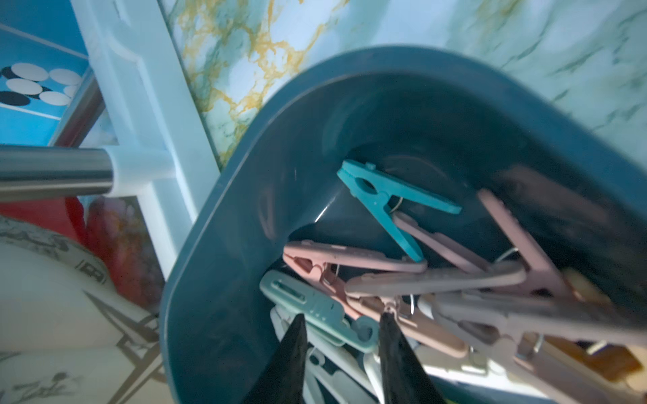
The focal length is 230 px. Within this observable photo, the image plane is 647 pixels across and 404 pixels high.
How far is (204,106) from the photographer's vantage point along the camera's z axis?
0.513 feet

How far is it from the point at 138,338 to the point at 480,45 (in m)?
0.219

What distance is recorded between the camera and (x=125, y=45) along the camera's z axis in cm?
12.8

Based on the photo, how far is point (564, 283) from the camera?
0.254ft

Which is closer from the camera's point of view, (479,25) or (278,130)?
(278,130)

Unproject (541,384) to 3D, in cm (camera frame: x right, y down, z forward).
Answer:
(7.3, 6.3, 8.1)

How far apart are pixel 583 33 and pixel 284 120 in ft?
0.366

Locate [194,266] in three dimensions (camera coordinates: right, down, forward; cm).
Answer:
(-5.5, 2.5, 8.7)

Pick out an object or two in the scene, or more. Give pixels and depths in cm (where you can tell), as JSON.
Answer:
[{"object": "dark blue bin", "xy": [216, 245], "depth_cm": 8.9}, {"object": "mint clothespin", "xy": [311, 306], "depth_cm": 11.5}, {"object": "teal clothespin", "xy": [381, 203], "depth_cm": 10.4}, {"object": "beige shirt", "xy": [52, 297]}]

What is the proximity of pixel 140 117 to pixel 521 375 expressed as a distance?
0.209 metres

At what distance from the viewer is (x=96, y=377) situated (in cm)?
10.4

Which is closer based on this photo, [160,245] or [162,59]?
[160,245]

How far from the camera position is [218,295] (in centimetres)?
10.4

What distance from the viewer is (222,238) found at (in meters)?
0.089

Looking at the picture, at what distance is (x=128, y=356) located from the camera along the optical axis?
116 mm

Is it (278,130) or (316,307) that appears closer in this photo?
(278,130)

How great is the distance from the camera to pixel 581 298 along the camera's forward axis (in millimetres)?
76

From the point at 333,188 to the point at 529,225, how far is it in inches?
3.33
